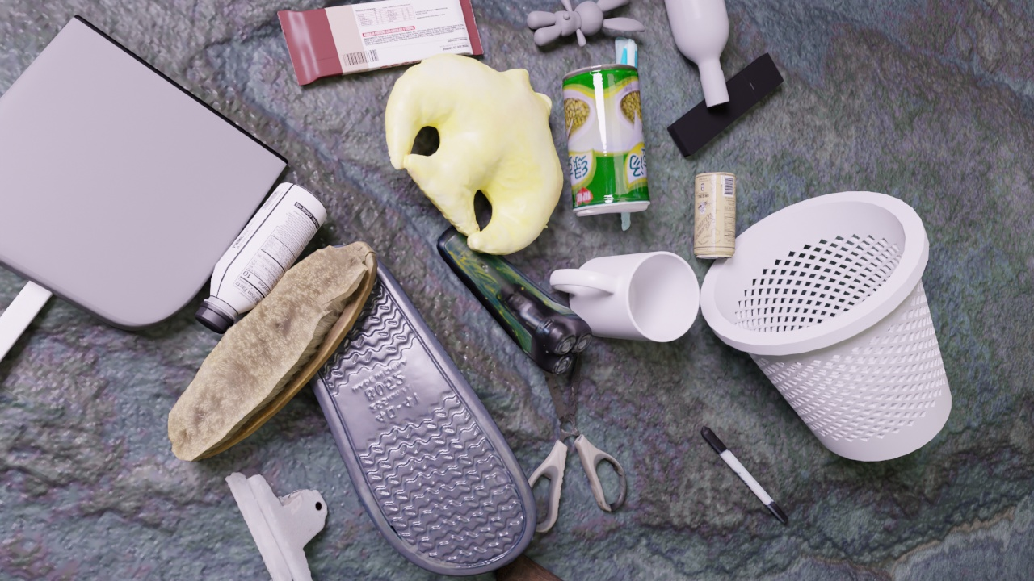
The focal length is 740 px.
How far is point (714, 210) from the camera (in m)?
0.695
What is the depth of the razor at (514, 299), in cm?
60.6
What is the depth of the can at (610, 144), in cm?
64.3
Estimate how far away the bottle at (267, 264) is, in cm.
52.2
